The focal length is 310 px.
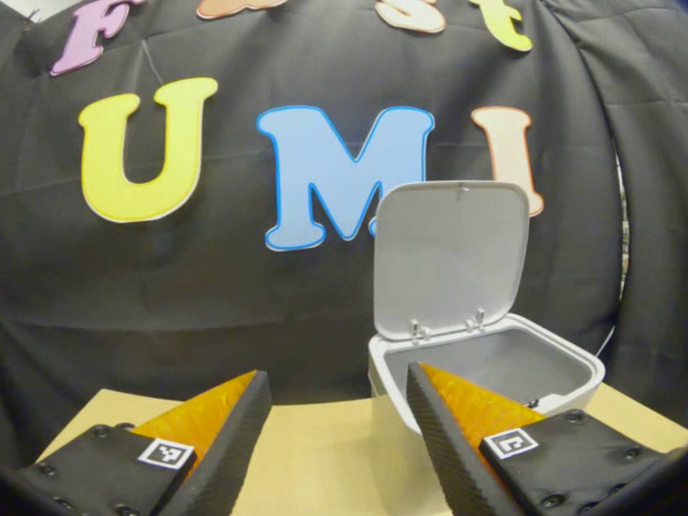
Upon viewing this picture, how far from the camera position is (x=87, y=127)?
17.20 inches

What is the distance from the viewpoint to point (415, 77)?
1.948ft

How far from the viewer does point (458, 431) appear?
8.4 centimetres

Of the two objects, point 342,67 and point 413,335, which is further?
point 342,67

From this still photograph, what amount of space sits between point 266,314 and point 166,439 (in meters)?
0.544

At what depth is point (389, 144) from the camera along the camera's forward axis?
59.7 cm

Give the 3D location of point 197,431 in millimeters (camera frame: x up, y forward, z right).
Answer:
(-71, 83, -50)

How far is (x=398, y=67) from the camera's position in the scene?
1.907ft

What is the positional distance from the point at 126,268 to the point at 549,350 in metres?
0.742

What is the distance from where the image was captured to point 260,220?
1.870 ft

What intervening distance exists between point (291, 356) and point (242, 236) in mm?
311

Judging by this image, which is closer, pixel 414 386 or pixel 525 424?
pixel 525 424

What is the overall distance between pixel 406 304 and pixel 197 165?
47.8 cm

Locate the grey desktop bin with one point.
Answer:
[493,373]

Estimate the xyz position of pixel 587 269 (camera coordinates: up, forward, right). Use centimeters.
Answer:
(-6.5, 80.7, 83.8)

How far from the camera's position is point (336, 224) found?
0.601m

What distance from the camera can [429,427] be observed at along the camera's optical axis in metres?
0.102

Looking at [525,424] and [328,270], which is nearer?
[525,424]
